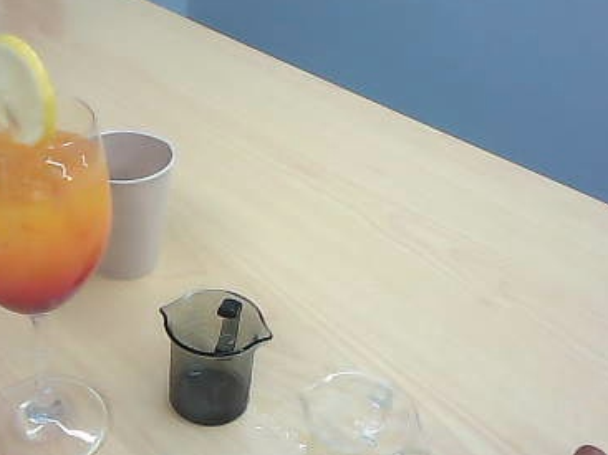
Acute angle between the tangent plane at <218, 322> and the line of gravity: 73°
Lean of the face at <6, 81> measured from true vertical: 18°
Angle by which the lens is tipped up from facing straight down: 56°
